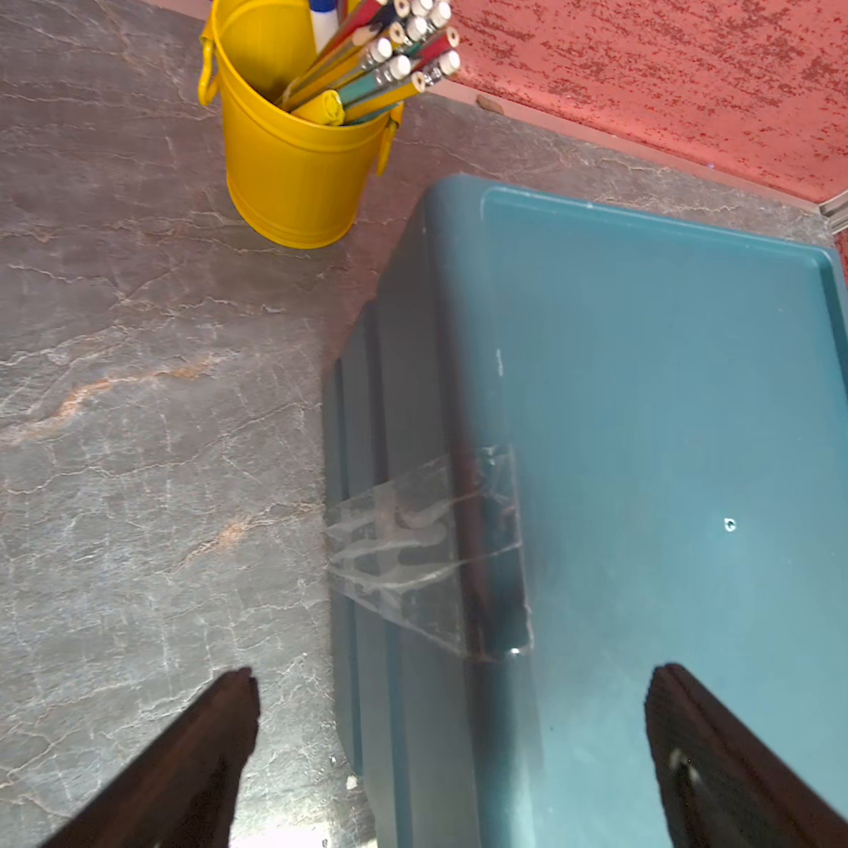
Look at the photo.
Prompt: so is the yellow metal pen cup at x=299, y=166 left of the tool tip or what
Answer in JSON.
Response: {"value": true}

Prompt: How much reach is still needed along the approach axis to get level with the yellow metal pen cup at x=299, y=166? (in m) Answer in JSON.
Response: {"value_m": 0.238}

